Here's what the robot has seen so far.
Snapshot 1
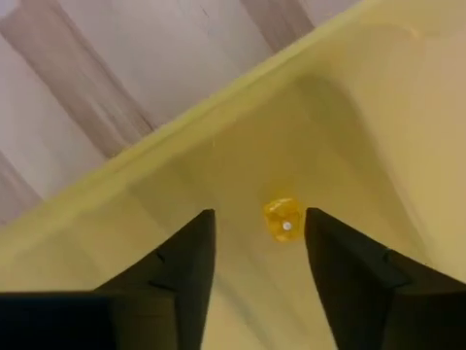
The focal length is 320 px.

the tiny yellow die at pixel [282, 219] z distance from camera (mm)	138
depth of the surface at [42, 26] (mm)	122
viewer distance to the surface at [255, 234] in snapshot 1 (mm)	140
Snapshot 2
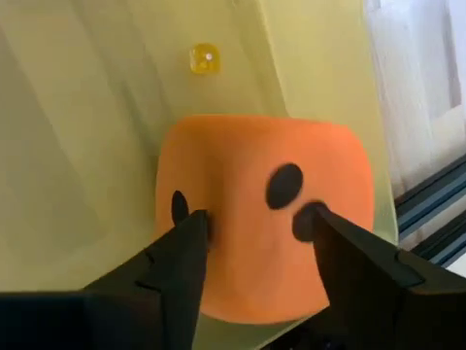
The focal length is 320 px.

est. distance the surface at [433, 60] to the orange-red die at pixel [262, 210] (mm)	241
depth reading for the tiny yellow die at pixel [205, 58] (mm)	176
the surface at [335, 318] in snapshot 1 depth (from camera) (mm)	89
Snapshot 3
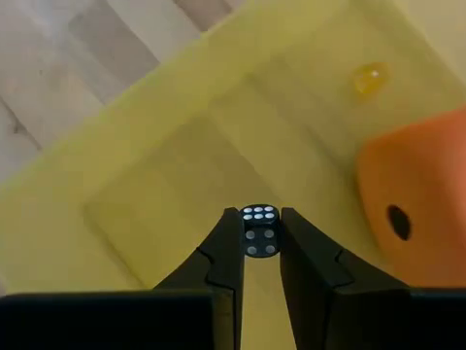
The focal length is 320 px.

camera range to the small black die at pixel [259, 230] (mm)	100
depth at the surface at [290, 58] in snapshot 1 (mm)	127
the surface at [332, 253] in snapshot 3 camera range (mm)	74
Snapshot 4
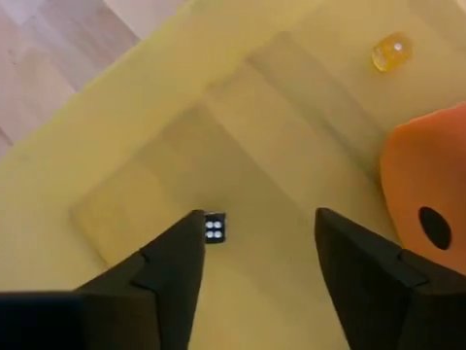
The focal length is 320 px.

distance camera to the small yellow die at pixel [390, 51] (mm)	154
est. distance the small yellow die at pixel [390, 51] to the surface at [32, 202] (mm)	203
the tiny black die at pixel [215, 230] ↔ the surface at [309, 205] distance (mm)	50
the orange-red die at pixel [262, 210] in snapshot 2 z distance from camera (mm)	105
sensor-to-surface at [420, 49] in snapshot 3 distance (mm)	191
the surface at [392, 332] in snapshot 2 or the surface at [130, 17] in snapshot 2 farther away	surface at [130, 17] in snapshot 2
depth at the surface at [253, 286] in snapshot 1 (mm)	144
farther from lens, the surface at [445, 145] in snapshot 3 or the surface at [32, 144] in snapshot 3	surface at [32, 144] in snapshot 3
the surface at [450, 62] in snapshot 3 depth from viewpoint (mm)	190
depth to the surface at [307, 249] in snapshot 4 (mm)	164
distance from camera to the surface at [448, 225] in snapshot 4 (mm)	110
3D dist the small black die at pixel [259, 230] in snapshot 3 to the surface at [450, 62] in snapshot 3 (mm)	177
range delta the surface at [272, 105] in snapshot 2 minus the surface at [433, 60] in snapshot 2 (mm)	-52
